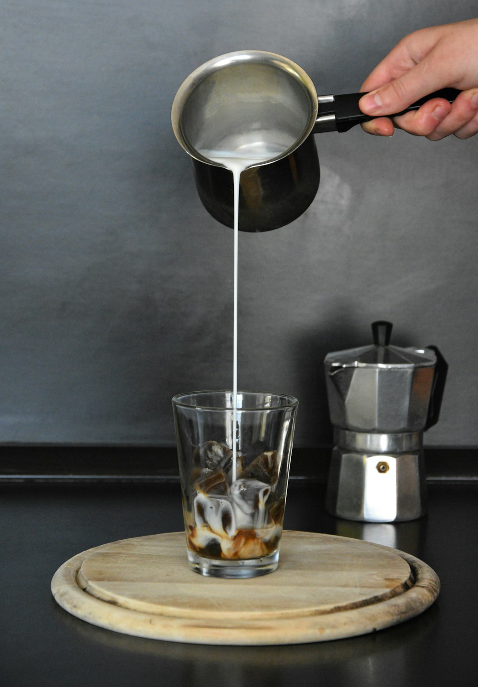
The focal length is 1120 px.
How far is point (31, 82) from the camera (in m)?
1.023
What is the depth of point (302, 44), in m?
1.027
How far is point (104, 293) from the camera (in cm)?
103.3
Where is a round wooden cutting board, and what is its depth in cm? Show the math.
Location: (246, 605)
Edges: (54, 592), (439, 588)
Span in the image = sqrt((439 - 54)**2 + (592 - 588)**2) = 385 px
Physical span ~ 23.0 cm
Depth = focal length * physical span / span in the image = 1120 * 23.0 / 385 = 66.9 cm
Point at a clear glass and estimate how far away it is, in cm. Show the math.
Location: (230, 483)
Edges: (231, 392), (233, 576)
Span in the image = sqrt((233 - 231)**2 + (576 - 392)**2) = 184 px
Physical span ~ 11.7 cm
Depth = focal length * physical span / span in the image = 1120 * 11.7 / 184 = 71.2 cm
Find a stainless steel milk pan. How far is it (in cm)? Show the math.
Location: (264, 124)
Edges: (190, 153), (457, 91)
Span in the image = sqrt((457 - 190)**2 + (153 - 91)**2) = 274 px
Physical span ~ 20.2 cm
Depth = focal length * physical span / span in the image = 1120 * 20.2 / 274 = 82.6 cm
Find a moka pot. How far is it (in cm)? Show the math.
Location: (382, 428)
Edges: (371, 521), (391, 325)
Span in the image = sqrt((391 - 371)**2 + (521 - 325)**2) = 197 px
Physical span ~ 15.7 cm
Depth = focal length * physical span / span in the image = 1120 * 15.7 / 197 = 89.3 cm
